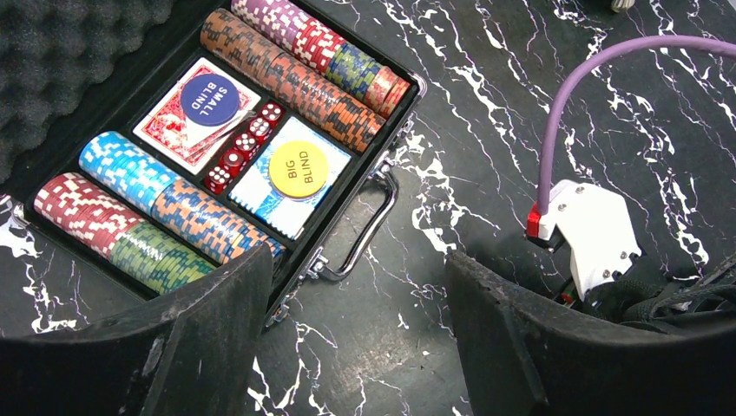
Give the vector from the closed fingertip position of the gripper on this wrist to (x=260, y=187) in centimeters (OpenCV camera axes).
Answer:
(-8.2, -3.8, 16.5)

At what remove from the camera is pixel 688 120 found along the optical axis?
440 mm

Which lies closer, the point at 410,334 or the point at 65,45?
the point at 65,45

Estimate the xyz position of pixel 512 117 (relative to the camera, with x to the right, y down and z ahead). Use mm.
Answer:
(163, -101, 402)

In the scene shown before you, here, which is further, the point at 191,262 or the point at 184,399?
the point at 191,262

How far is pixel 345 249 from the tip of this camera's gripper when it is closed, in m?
0.196

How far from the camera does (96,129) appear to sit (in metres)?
0.291

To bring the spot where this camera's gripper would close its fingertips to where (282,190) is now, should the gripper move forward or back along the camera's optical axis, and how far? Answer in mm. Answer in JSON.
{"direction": "forward", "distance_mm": 158}

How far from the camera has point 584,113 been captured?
0.418 m

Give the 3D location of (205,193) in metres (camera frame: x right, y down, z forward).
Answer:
(-0.125, -0.015, 0.301)

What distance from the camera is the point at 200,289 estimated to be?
0.098 meters

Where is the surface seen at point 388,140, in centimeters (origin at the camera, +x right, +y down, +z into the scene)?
(2.4, -6.4, 33.8)

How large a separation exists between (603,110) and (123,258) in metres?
0.498

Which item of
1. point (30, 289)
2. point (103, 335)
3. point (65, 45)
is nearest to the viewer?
point (103, 335)

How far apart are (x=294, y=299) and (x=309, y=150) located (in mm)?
130

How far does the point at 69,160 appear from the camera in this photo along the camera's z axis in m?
0.282

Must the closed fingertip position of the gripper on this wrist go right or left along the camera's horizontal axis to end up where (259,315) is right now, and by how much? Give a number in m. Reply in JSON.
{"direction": "left", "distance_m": 0.034}

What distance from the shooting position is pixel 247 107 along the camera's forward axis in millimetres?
329

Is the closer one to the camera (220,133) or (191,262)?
(191,262)

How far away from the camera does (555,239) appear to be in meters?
0.260

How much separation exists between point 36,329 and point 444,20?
0.480 m

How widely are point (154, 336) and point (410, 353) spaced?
299mm

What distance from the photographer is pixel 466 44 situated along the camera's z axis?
1.351 feet

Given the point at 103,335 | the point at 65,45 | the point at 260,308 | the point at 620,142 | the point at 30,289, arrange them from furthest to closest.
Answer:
1. the point at 620,142
2. the point at 30,289
3. the point at 65,45
4. the point at 260,308
5. the point at 103,335

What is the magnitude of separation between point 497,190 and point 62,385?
379mm

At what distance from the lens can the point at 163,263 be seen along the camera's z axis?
274mm
